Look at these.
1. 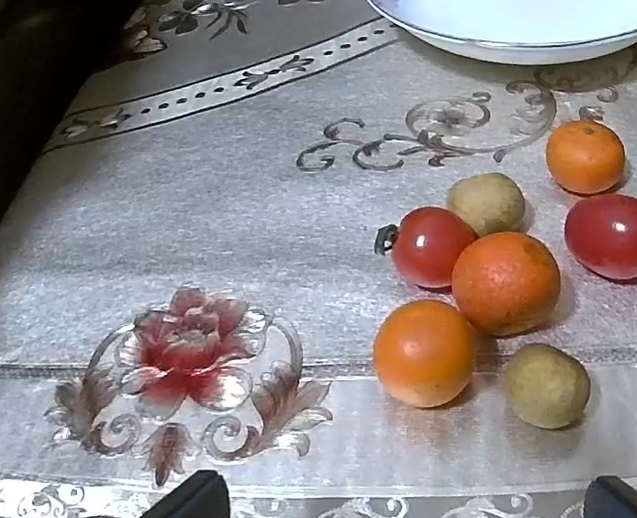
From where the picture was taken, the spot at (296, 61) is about 14.3 inches away.
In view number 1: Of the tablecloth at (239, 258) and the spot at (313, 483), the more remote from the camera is the tablecloth at (239, 258).
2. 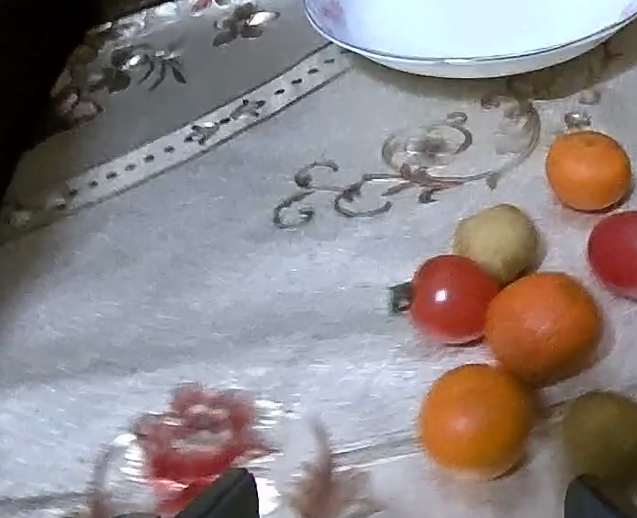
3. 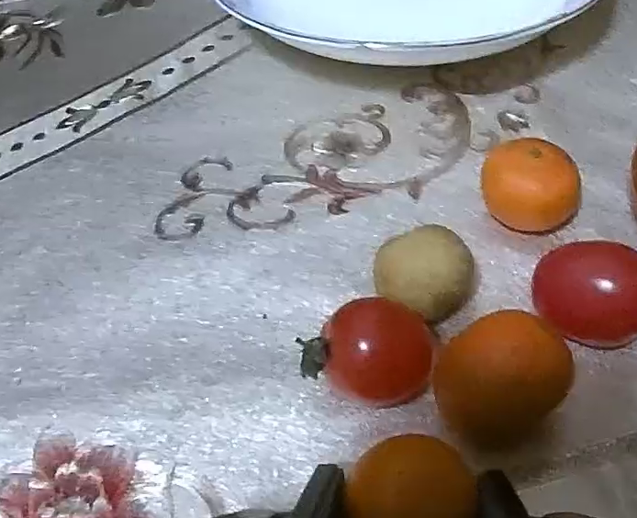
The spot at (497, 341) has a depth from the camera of 6.0 inches.
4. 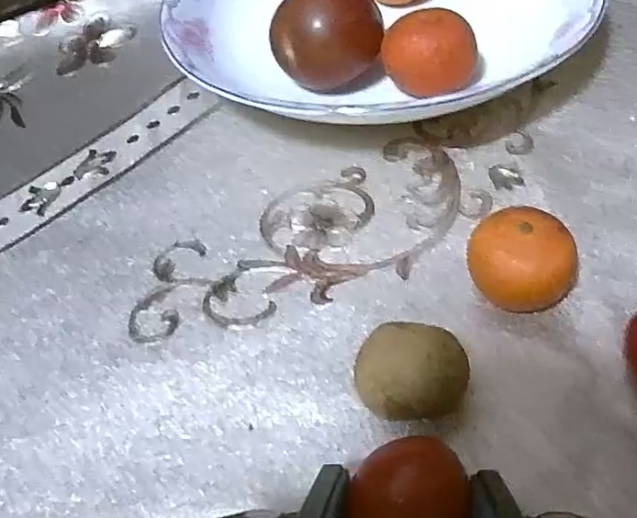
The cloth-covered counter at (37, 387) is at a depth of 7.9 inches.
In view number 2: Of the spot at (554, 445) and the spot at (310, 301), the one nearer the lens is the spot at (554, 445).
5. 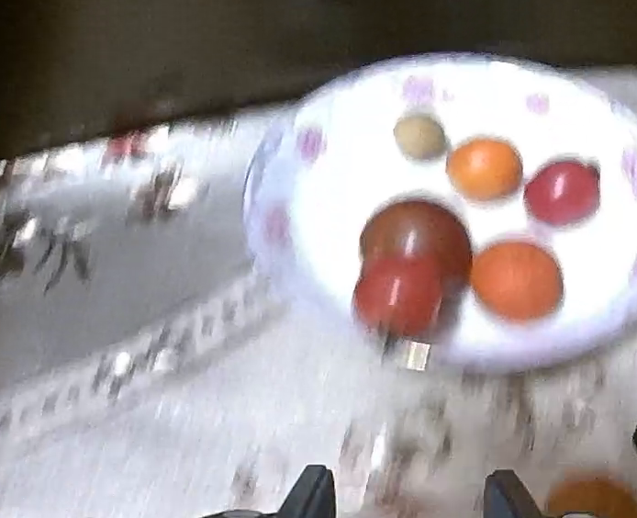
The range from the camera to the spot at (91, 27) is 12.4 inches.
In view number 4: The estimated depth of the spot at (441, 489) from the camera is 5.3 inches.
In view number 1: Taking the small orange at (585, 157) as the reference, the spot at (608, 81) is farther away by 2.2 inches.
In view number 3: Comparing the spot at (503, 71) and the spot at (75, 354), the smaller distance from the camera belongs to the spot at (75, 354).
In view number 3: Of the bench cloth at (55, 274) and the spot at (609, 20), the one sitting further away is the spot at (609, 20).
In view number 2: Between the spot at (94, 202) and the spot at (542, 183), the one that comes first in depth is the spot at (542, 183).
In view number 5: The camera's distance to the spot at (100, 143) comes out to 13.9 inches.
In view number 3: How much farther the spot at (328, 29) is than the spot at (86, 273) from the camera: 2.3 inches.
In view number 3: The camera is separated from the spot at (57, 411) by 7.3 inches.
